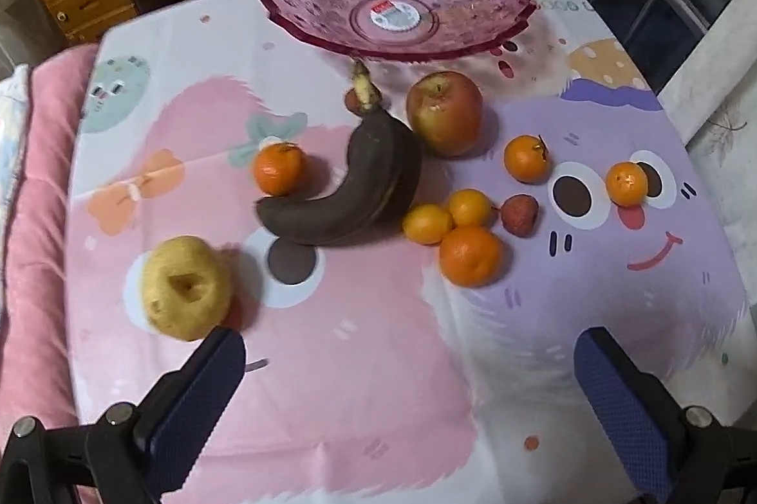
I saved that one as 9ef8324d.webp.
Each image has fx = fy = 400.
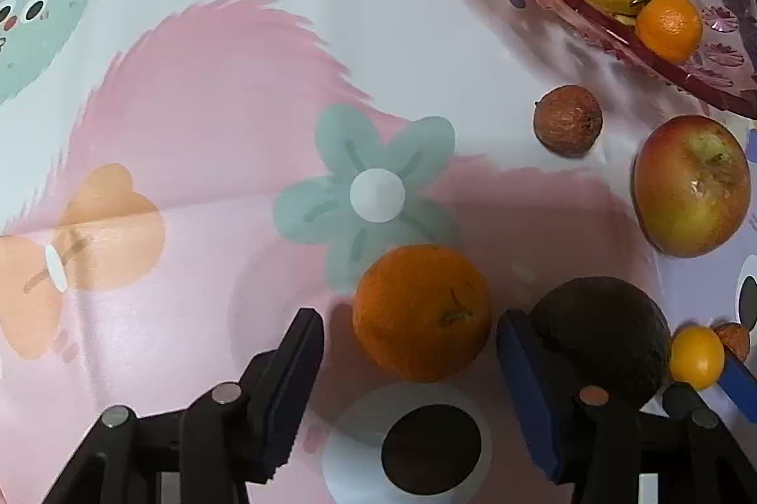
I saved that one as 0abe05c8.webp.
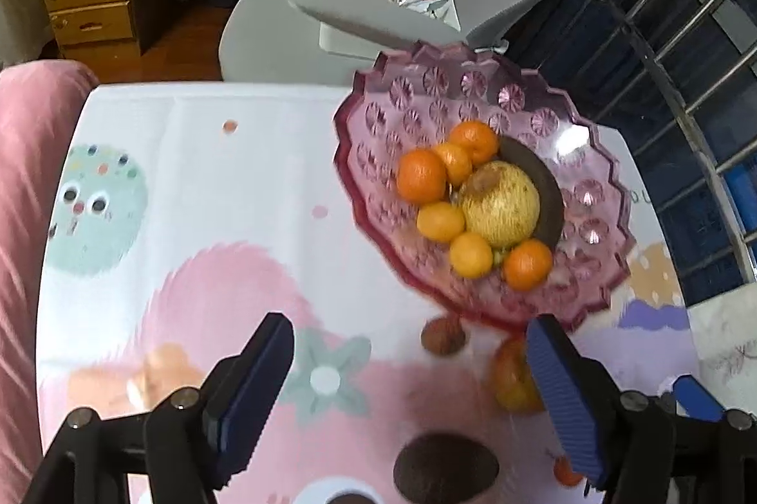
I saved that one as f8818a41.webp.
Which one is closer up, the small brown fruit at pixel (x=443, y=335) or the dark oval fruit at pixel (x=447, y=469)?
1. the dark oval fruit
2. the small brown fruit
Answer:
1
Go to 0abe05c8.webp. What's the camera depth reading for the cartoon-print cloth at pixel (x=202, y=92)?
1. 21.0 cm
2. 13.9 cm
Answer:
2
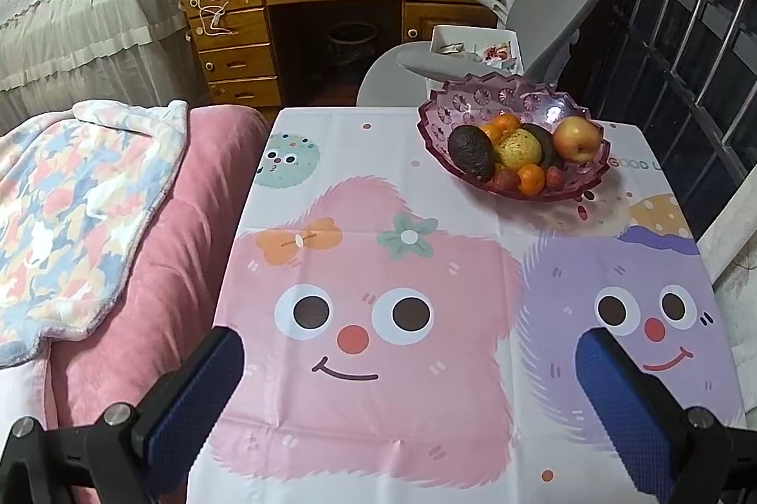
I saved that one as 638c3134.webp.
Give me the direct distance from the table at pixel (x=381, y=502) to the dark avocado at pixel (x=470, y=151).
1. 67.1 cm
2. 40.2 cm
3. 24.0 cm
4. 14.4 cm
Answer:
2
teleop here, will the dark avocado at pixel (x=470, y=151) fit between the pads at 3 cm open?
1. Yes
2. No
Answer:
2
